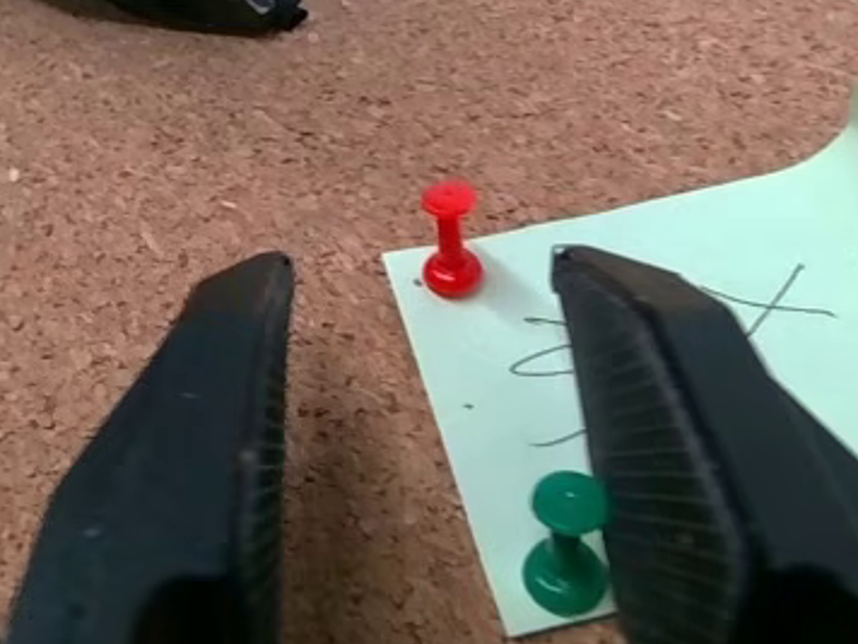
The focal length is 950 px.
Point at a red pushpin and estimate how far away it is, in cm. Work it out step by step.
Position in the image: (451, 273)
Opposite edges: (453, 182), (453, 297)
Apparent size = 297 - 182 = 115 px
Actual size: about 1.5 cm
Distance = focal length * actual size / apparent size = 950 * 1.5 / 115 = 12.4 cm
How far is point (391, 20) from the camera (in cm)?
16.9
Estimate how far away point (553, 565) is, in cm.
9.2
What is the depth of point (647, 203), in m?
0.129
